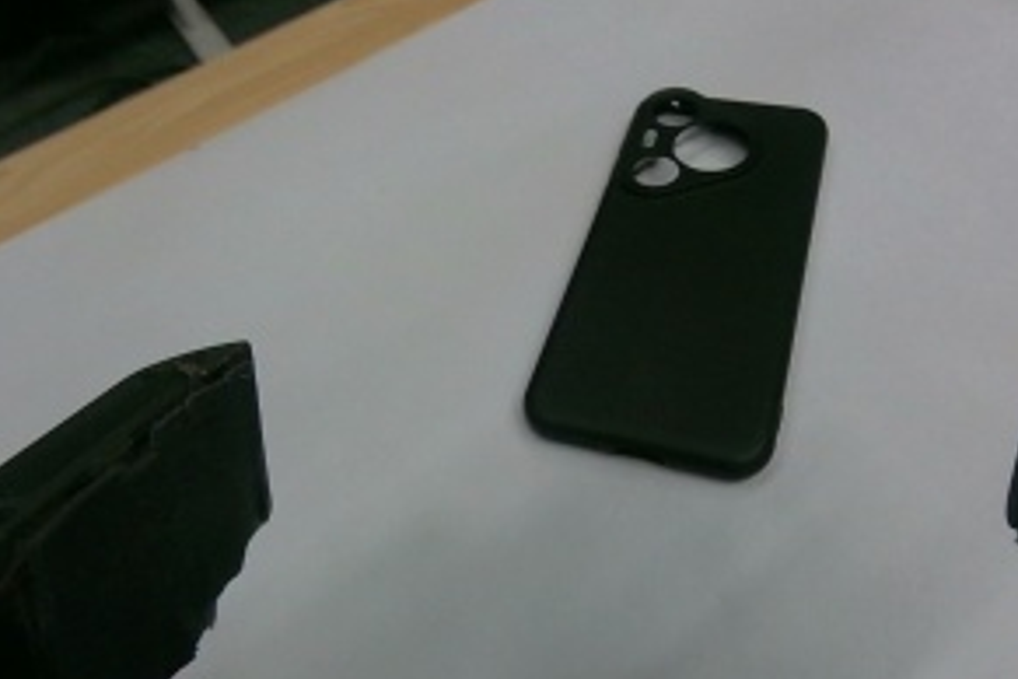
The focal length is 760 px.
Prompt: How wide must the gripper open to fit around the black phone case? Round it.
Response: 8 centimetres

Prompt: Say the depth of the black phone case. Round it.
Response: 26 centimetres

